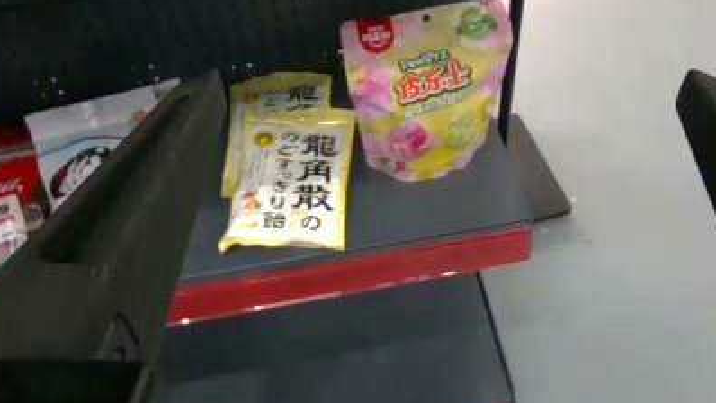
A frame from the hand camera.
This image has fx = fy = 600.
Estimate the distance between the camera and the yellow bag at x=290, y=198. Don't use digits.
Sixty-five centimetres
To pick up the yellow bag at x=290, y=198, how wide is it across? Don't use digits.
Twelve centimetres
